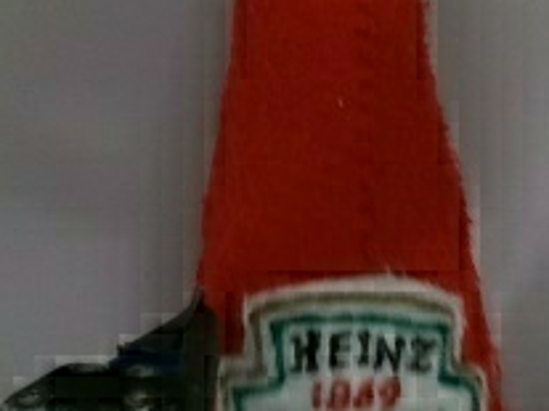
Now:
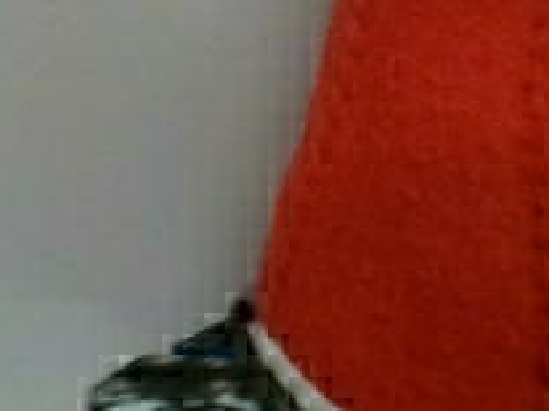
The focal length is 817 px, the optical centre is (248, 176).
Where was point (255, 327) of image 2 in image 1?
on the gripper
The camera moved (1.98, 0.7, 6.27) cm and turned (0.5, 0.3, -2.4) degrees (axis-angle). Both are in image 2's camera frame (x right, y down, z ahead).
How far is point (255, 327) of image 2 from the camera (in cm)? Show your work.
In image 1: it moves with the camera, so can't triangulate
Depth by eye ≈ 13.9 cm
